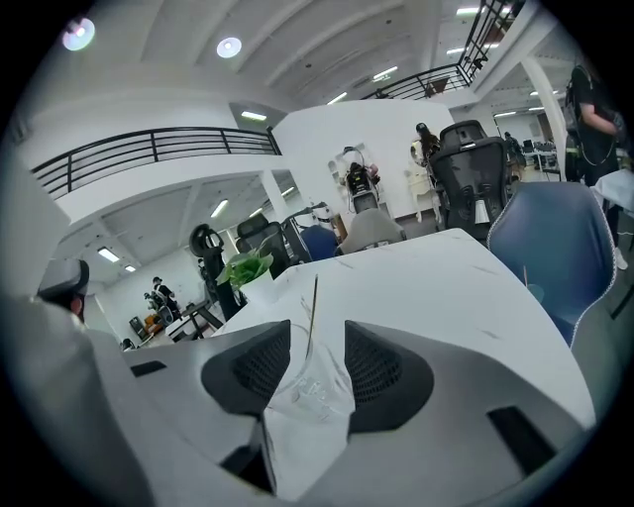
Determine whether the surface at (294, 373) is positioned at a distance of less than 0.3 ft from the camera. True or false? False.
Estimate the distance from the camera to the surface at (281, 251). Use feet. 4.8
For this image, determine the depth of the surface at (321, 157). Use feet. 10.2
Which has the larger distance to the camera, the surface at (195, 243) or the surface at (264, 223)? surface at (264, 223)
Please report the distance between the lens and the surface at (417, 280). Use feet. 0.9
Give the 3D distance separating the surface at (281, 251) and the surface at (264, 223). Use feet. 1.1
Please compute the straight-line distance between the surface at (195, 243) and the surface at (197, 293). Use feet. 21.9
